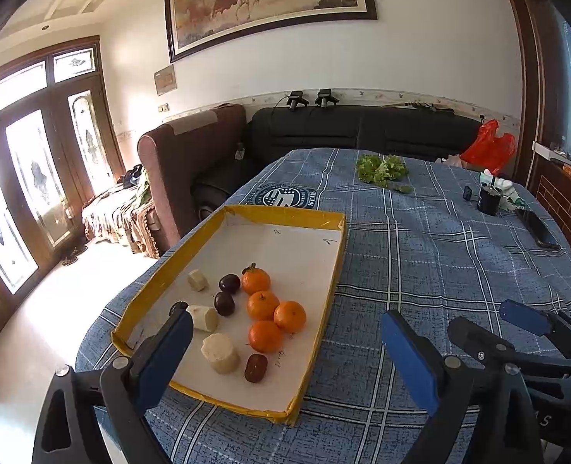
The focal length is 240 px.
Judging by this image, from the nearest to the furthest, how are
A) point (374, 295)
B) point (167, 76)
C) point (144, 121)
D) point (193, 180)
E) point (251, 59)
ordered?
point (374, 295)
point (193, 180)
point (251, 59)
point (167, 76)
point (144, 121)

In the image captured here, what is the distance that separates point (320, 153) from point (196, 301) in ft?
1.975

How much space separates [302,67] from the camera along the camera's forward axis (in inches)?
59.06

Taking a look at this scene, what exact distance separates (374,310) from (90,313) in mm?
1844

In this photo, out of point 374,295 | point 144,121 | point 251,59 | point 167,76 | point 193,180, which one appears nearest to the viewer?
point 374,295

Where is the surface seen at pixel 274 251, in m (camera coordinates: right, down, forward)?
(-0.018, 0.031, 0.373)

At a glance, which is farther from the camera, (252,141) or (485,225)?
(252,141)

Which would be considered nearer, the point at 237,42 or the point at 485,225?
the point at 485,225

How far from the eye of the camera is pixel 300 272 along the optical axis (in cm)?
33.0

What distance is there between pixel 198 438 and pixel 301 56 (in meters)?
2.017

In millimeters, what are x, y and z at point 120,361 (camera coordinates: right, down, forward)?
(-59, 45, 60)

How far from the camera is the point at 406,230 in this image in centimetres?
37.0

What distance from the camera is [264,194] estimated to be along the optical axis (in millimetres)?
540

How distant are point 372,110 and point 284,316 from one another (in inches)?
62.04

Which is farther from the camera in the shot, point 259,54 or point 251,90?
point 251,90

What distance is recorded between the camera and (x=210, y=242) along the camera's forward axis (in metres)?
0.397

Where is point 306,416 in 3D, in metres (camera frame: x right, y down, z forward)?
(0.019, 0.164, 0.166)

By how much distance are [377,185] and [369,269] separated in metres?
0.292

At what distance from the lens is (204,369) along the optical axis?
0.212 meters

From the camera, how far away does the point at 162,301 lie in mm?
289

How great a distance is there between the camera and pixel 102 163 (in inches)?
92.56

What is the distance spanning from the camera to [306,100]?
1.611 meters

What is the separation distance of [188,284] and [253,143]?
5.102 feet
